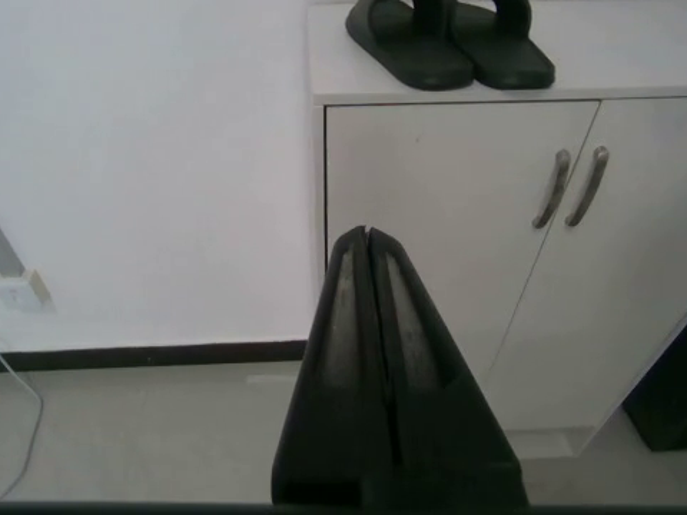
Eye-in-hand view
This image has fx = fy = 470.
How much farther away does the spot at column 235, row 398 sit than the spot at column 676, row 322 in metres?
0.366
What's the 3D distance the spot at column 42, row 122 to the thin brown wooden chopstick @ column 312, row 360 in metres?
Thin brown wooden chopstick not found.
Do you have the closed cabinet door in sight?
Yes.
Given 0.51 m, is the spot at column 46, row 449 nearer the camera than that?
No.
